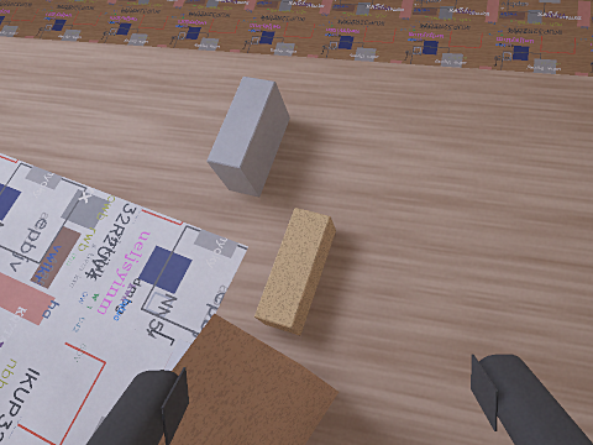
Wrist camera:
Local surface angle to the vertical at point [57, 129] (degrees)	90
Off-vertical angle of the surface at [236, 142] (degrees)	90
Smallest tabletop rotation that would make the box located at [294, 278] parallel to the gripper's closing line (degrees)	69
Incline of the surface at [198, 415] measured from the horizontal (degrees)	79
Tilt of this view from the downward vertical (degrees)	26
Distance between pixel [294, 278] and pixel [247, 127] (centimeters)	11.7
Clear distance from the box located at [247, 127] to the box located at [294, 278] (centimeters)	4.2
